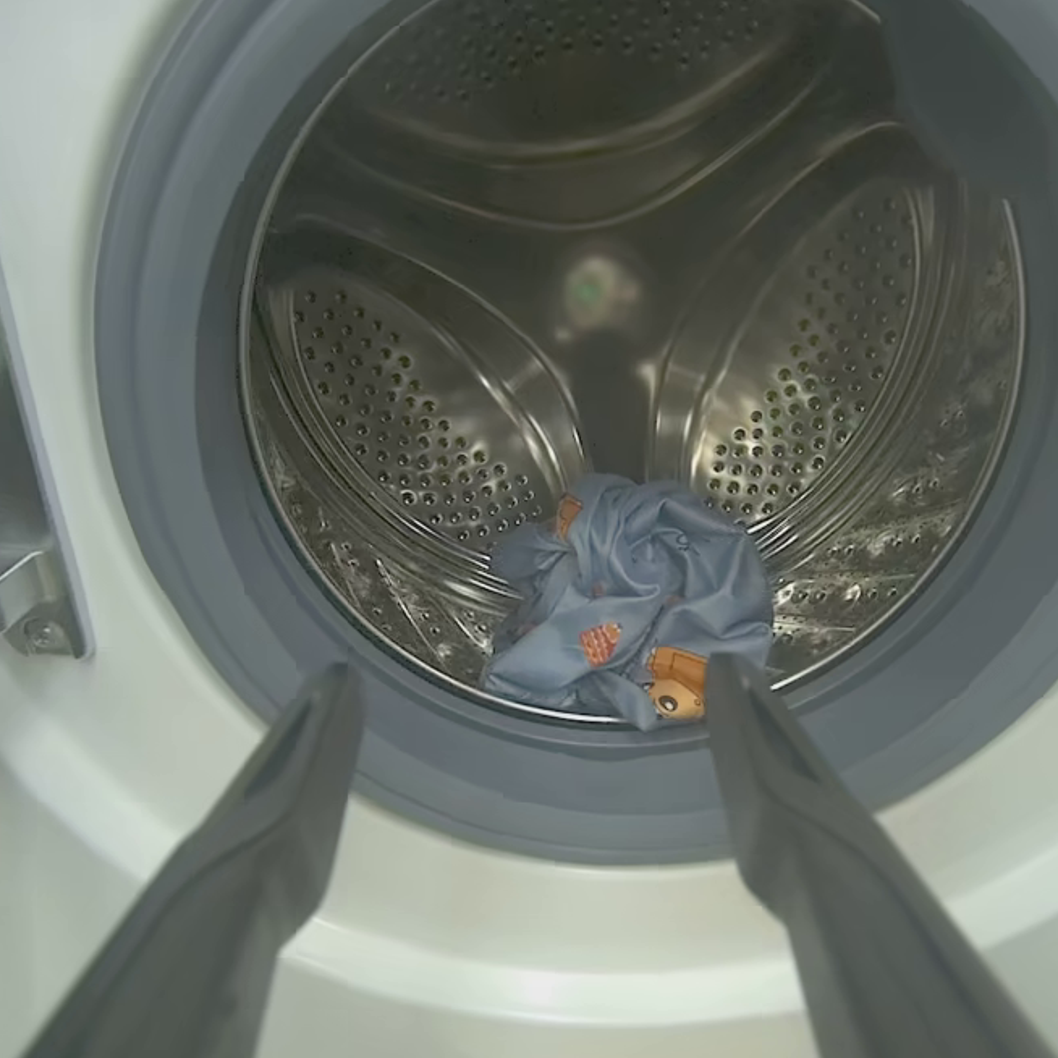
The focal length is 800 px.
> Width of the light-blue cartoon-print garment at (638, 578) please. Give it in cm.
The real width of the light-blue cartoon-print garment at (638, 578) is roughly 13 centimeters.
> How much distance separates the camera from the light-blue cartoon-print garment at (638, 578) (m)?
The light-blue cartoon-print garment at (638, 578) appears at a camera distance of 0.38 meters.
